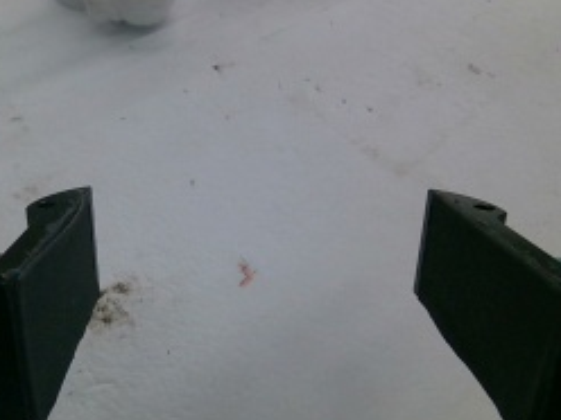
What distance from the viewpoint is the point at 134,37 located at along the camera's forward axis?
0.29 meters

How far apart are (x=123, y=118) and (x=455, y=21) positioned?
0.22 metres

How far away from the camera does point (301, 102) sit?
0.26 metres

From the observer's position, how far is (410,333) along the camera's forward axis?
0.19m

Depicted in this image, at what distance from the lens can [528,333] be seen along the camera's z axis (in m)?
0.08

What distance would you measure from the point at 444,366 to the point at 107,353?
11.8 cm

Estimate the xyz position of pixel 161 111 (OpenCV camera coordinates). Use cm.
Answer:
(-6.3, -5.2, 25.1)

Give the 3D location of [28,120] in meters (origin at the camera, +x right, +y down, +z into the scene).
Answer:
(-0.132, -0.047, 0.240)

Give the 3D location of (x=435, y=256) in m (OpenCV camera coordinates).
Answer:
(0.032, 0.010, 0.109)

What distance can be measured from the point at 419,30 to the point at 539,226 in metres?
0.15

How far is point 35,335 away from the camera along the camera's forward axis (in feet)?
0.23

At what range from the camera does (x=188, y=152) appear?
23.4 cm

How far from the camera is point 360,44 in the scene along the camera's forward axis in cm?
30.2

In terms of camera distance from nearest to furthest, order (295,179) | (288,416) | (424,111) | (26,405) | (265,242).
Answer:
(26,405) → (288,416) → (265,242) → (295,179) → (424,111)

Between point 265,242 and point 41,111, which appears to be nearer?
point 265,242

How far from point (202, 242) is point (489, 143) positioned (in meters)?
0.15

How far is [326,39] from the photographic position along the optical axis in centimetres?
30.3

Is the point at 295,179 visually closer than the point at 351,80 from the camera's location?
Yes

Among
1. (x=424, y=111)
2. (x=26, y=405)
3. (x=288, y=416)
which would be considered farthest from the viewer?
(x=424, y=111)

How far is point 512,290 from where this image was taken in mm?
84

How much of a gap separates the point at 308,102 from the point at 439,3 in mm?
141

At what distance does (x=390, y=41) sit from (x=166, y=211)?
18.1 cm

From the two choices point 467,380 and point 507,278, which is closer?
point 507,278
